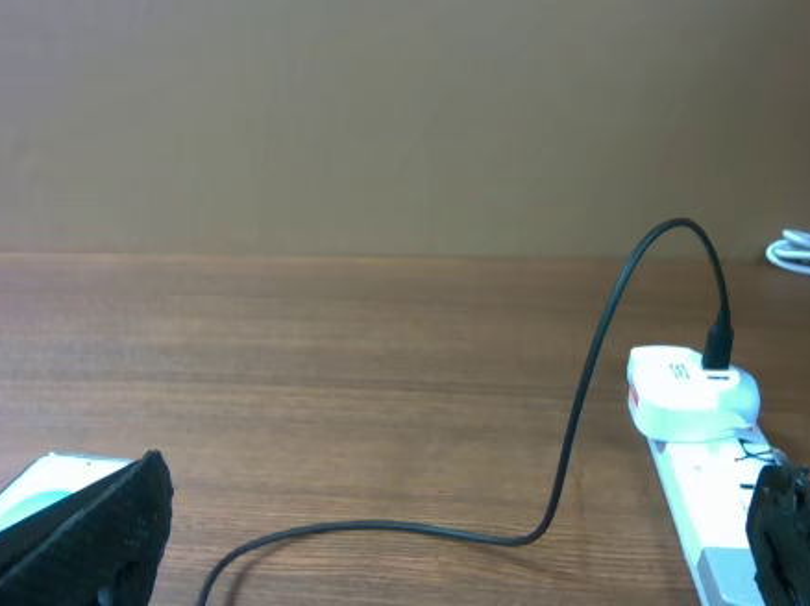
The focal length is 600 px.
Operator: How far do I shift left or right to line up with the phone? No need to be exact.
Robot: 9 inches to the left
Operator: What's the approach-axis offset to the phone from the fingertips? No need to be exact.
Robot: Approx. 8 inches
